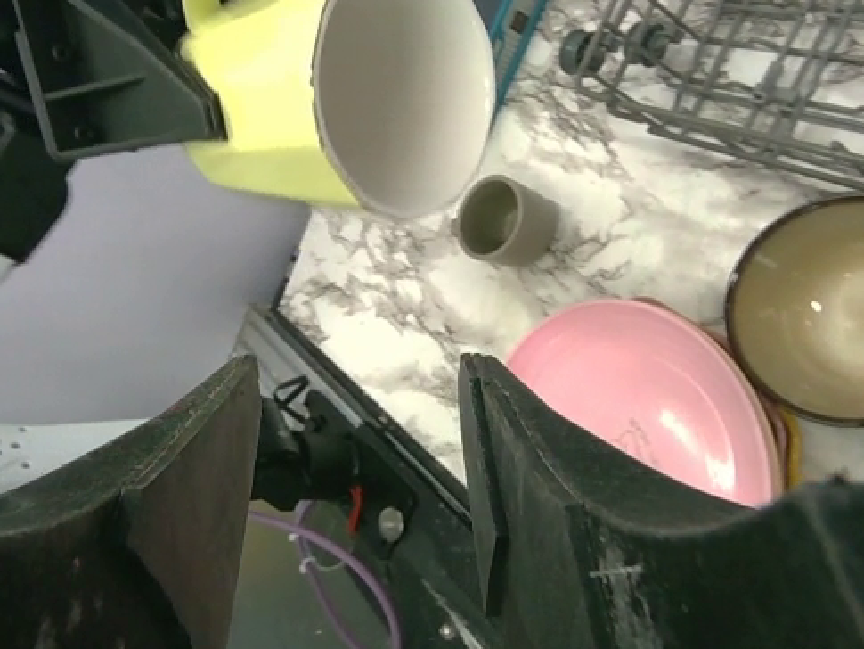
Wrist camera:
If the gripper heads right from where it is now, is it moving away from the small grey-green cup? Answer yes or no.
no

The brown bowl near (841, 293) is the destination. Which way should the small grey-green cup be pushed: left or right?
right

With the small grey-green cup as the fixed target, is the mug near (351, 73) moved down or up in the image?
down

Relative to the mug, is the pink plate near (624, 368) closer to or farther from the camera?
farther

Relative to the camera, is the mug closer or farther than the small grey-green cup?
closer

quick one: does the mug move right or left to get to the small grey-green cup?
right

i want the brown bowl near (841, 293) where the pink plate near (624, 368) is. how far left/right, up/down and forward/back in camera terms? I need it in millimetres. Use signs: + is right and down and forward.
(-101, 46, 51)

